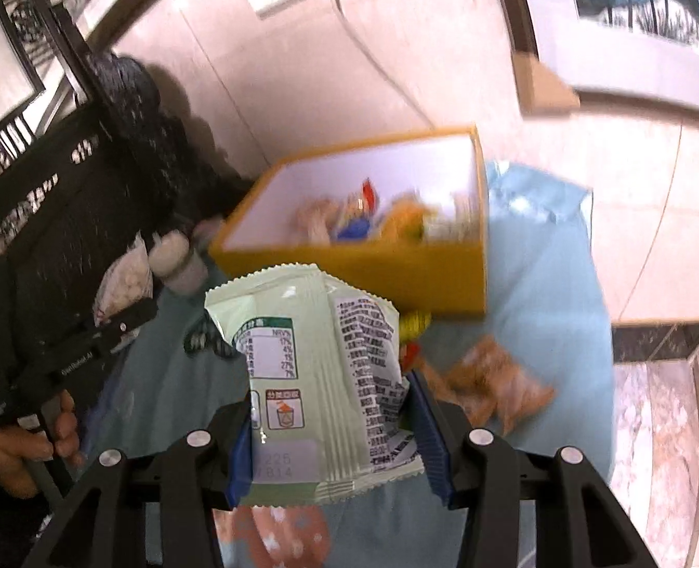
The estimated depth of the pale green snack packet at [314, 371] from the camera is 9.7 centimeters.
The blue cloth at [553, 278] lies at roughly 31.6 centimeters from the camera.
Relative to the camera, the orange snack packet at [495, 387] sits at a depth of 24.1 centimeters.
The distance between the lens and the spot at pixel [239, 437] is 7.3 centimeters.
The distance from the camera to the spot at pixel [212, 403] comes out to 37.1 centimeters.
Seen from the camera, of the spot at pixel [558, 342] and the spot at pixel [366, 480] the further one is the spot at pixel [558, 342].
The camera sees the spot at pixel [100, 103] at a depth of 40.1 centimeters.
